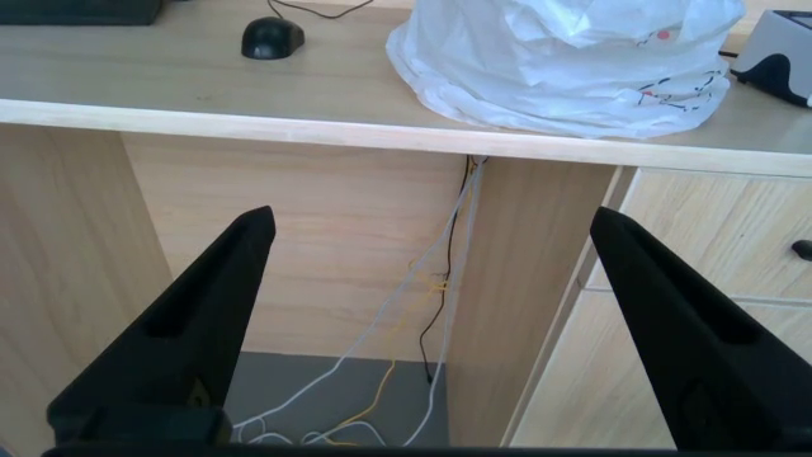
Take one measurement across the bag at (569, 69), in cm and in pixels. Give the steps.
Real size ≈ 23.7 cm
Endpoints: (396, 69), (726, 69)
Size in the image = 726 − 396 = 330 px
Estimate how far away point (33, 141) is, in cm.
60.8
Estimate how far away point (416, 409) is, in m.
1.066
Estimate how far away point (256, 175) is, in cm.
83.2
